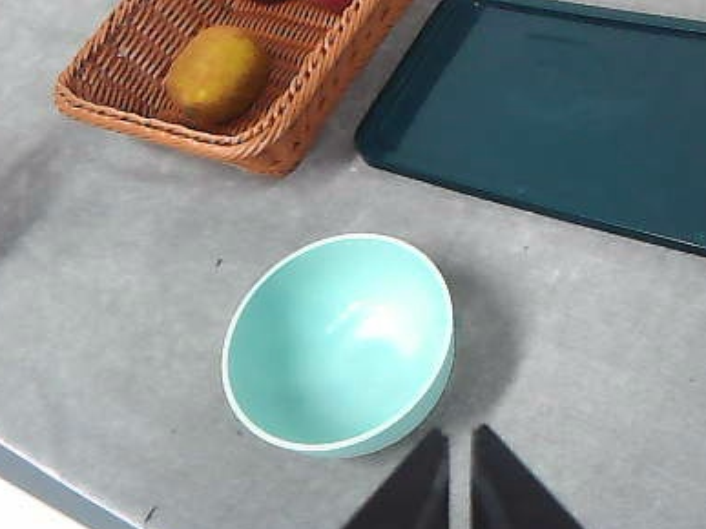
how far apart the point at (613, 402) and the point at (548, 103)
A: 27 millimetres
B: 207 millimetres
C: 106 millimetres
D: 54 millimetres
B
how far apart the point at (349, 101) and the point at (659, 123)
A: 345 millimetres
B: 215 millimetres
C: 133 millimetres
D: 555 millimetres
B
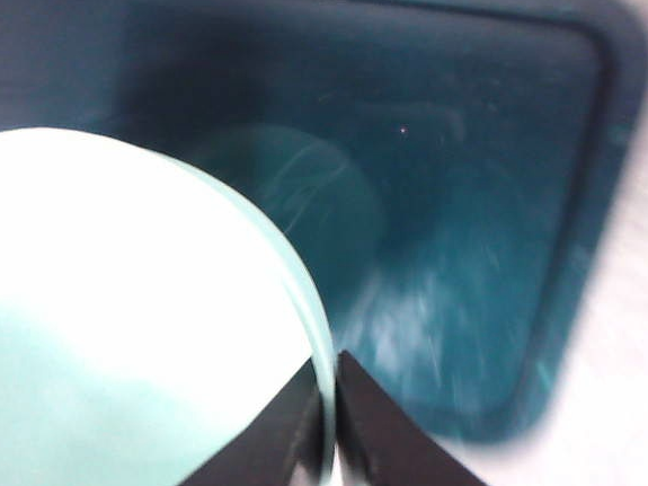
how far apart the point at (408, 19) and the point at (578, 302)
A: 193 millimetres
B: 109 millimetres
B
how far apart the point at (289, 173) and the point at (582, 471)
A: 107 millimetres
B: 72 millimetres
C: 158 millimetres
C
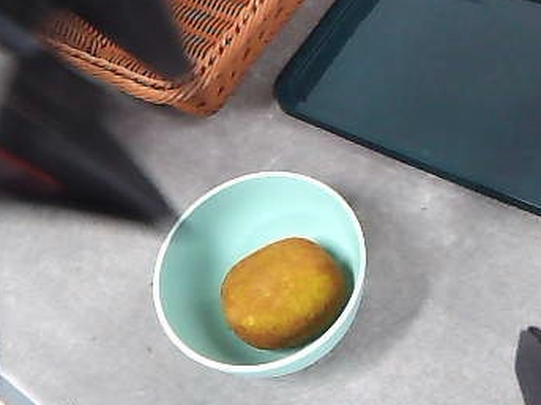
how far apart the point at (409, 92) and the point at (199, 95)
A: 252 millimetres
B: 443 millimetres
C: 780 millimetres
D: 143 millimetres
D
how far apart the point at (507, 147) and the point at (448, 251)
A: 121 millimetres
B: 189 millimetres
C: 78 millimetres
C
